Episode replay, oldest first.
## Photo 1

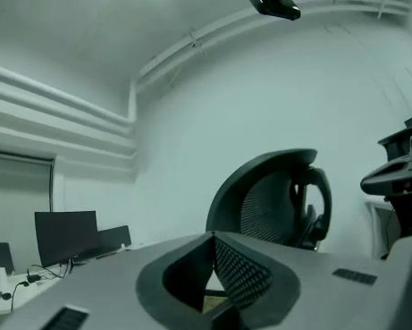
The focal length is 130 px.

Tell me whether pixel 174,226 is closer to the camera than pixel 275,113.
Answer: no
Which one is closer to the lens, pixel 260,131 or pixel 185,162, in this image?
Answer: pixel 260,131
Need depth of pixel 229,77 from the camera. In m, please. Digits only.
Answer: 1.32
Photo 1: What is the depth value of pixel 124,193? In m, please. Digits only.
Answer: 1.48
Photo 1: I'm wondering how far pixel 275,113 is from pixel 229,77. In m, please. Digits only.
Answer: 0.67
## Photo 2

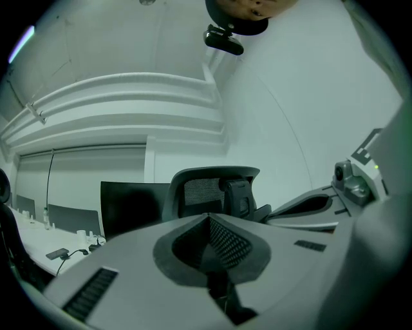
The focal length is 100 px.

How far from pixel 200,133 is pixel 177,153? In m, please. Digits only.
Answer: 0.37
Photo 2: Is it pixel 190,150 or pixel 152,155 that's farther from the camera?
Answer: pixel 190,150
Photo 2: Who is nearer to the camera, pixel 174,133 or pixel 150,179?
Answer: pixel 150,179
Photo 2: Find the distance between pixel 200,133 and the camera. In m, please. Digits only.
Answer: 1.11
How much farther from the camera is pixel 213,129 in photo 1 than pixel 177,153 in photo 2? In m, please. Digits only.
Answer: 0.35
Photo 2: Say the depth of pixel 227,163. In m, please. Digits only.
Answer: 1.22
